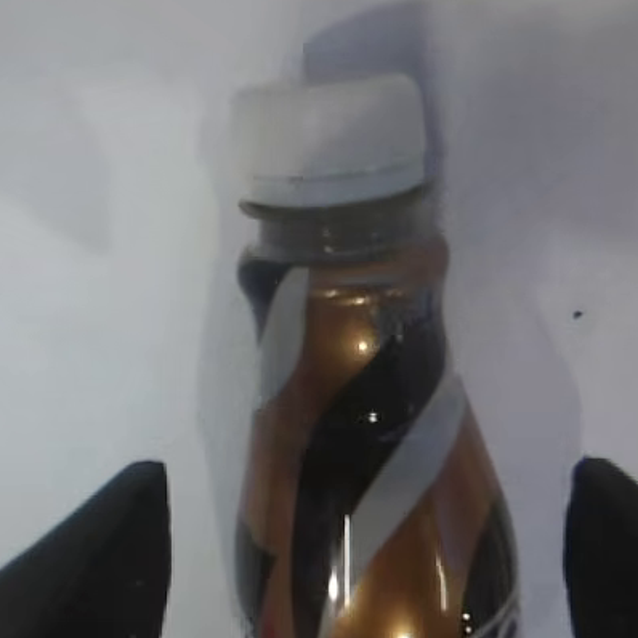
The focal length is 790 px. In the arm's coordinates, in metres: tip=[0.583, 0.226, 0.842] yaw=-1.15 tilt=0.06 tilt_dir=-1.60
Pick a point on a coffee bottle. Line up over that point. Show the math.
Coffee bottle: at (361, 480)
Going straight down, the gripper lands at: (365, 478)
Error right in the picture ≈ -0.001 m
Error up in the picture ≈ -0.001 m
Picture right, in the arm's axes = (cos(yaw), sin(yaw)) = (cos(-1.15), sin(-1.15)) = (0.408, -0.913)
Picture up, in the arm's axes = (-sin(yaw), cos(yaw)) = (0.913, 0.408)
Move = error right × picture right + error up × picture up = -0.001 × (0.408, -0.913) + (-0.001) × (0.913, 0.408) = (-0.001, 0.001) m
Target = tip + move = (0.583, 0.226) + (-0.001, 0.001) = (0.582, 0.227) m
Length of the move = √((-0.001)² + 0.001²) = 0.001 m
Lined up already (within 0.02 m)? 0.001 < 0.02, so yes
